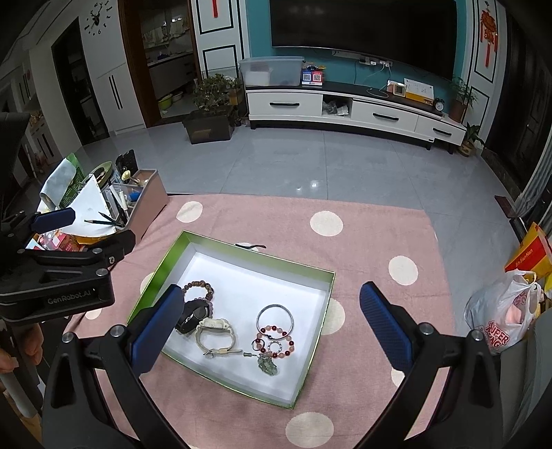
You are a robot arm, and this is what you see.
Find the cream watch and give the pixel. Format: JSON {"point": [216, 333]}
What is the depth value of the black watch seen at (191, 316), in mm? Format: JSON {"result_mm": 294}
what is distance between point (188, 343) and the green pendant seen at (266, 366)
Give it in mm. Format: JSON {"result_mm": 137}
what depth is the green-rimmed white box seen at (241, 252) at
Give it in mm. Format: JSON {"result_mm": 346}
